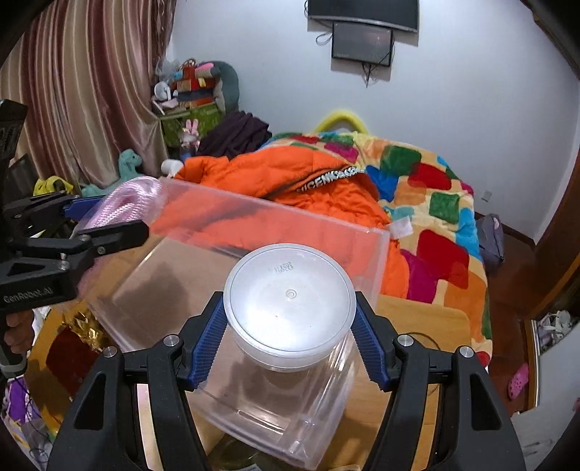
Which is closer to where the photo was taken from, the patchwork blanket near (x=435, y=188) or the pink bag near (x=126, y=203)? pink bag
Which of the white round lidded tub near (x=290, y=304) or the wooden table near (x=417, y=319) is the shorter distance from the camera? white round lidded tub
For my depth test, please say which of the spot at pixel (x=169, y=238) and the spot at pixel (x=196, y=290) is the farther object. spot at pixel (x=169, y=238)
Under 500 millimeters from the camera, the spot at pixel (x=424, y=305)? yes
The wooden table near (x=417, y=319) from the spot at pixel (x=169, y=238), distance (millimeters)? 308
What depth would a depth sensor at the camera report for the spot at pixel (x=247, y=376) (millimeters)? 155
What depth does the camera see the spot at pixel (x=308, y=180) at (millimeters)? 329
